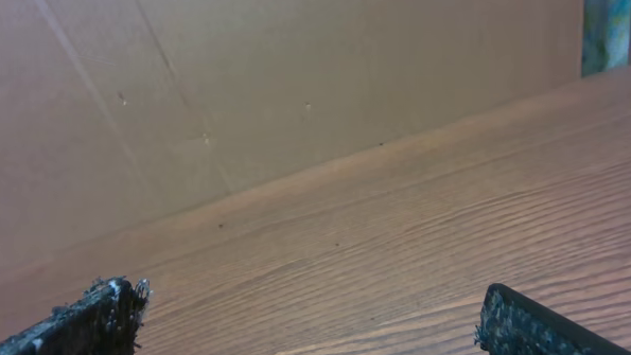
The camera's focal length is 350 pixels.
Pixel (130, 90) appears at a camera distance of 57 centimetres.
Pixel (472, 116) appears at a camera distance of 61 centimetres.
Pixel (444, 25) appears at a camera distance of 55 centimetres.
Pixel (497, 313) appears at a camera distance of 9 centimetres.
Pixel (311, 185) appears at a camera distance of 58 centimetres.
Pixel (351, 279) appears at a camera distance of 36 centimetres.
